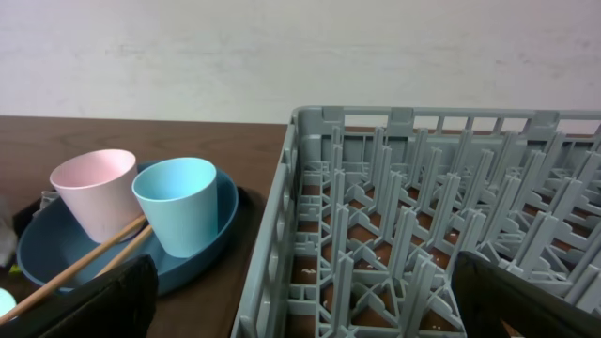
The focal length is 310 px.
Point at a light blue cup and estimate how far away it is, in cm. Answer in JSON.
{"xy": [174, 187], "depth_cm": 31.6}
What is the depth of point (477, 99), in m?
0.559
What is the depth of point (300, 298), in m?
0.264
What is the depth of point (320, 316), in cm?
25.3
